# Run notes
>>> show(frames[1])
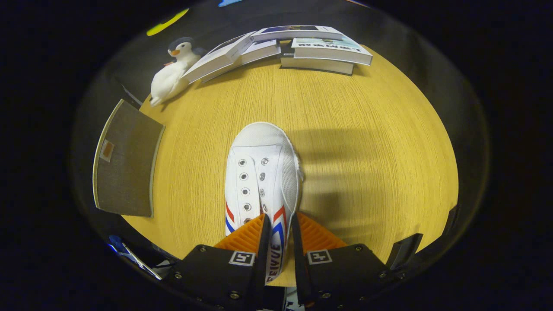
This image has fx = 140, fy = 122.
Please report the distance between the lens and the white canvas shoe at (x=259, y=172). 15.0 centimetres
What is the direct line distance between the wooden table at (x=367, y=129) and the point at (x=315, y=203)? 15.2 centimetres
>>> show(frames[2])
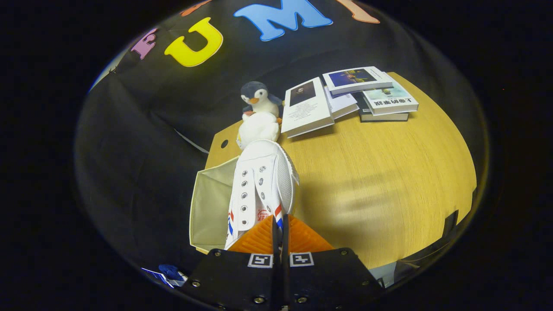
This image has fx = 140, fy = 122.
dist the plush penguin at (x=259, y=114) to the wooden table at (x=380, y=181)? 37.4 centimetres
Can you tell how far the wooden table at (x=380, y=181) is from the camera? 22.7 centimetres
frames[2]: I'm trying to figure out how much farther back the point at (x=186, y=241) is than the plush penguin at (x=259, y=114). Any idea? 22.9 centimetres
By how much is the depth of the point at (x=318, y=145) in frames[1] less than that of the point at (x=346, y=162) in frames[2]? 8.4 centimetres
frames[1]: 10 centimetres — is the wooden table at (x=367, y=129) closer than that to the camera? No
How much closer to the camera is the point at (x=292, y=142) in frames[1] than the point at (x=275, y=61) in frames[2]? 26.9 centimetres
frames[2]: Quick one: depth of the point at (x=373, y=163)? 24.9 centimetres
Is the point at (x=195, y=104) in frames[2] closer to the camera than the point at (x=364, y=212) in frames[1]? No
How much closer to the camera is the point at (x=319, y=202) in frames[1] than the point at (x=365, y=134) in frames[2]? 10.8 centimetres
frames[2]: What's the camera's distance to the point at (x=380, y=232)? 18.4 centimetres
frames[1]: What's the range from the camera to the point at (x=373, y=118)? 19.2 centimetres
